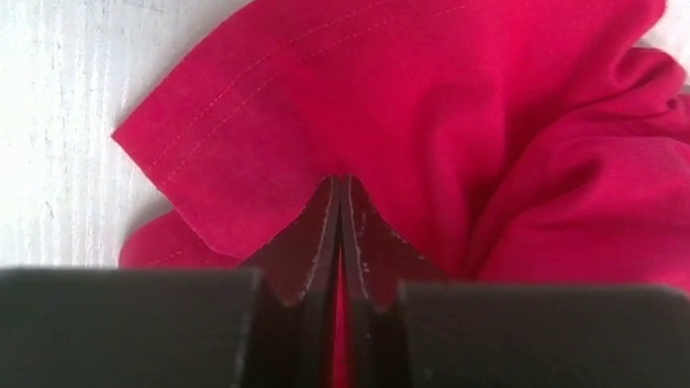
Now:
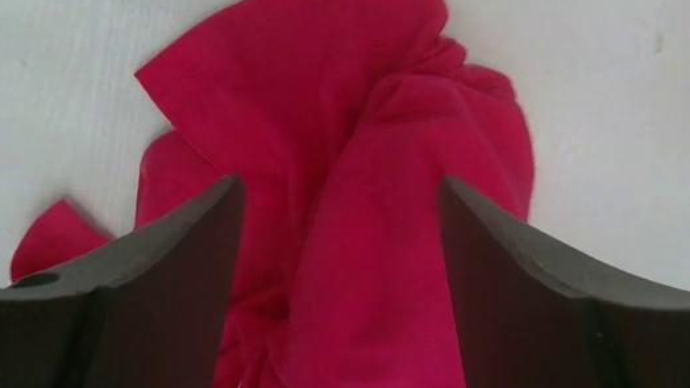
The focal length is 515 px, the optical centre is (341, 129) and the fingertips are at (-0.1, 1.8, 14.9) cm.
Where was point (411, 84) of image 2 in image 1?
[623, 168]
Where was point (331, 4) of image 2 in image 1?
out of view
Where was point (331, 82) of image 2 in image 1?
[450, 129]
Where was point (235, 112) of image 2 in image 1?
[280, 185]
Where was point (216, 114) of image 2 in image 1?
[247, 189]
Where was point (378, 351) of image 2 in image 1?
out of view
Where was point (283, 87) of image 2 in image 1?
[364, 137]
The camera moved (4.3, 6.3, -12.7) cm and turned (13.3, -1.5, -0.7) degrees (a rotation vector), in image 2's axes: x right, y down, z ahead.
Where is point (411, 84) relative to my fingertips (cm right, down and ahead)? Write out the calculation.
Match in image 1: (623, 168)
Lens distortion: small
Corrected for the turn = (623, 168) rotated by (-13.3, 1.5, 0.7) degrees = (654, 298)
Shift in x = 654 - 411 = 243 px
Pixels from centre = 654 - 341 = 313 px
Depth = (focal length * move right - pixels from centre * move ahead) / shift = (515 * 4.3 - 313 * (-12.7)) / 243 = (2214.5 - (-3975.1)) / 243 = 6189.6 / 243 = 25.5 cm
Right of the camera = (x - centre x) * depth / focal length = (411 - 341) * 25.5 / 515 = 3.5 cm
Down from the camera = (y - centre y) * depth / focal length = (84 - 129) * 25.5 / 515 = -2.2 cm
Offset = (right, down, depth) - fingertips = (3.5, -2.2, 25.5) - (-0.1, 1.8, 14.9) = (3.6, -4.0, 10.6) cm
Would the fingertips close on that exact spot? no
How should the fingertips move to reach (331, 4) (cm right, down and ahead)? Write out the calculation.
Match in image 1: out of view, so can't triangulate
Depth ≈ 27.6 cm
Right of the camera = (x - centre x) * depth / focal length = (331 - 341) * 27.6 / 515 = -0.5 cm
Down from the camera = (y - centre y) * depth / focal length = (4 - 129) * 27.6 / 515 = -6.7 cm
Offset = (right, down, depth) - fingertips = (-0.5, -6.7, 27.6) - (-0.1, 1.8, 14.9) = (-0.4, -8.5, 12.7) cm
Would the fingertips close on that exact spot? no
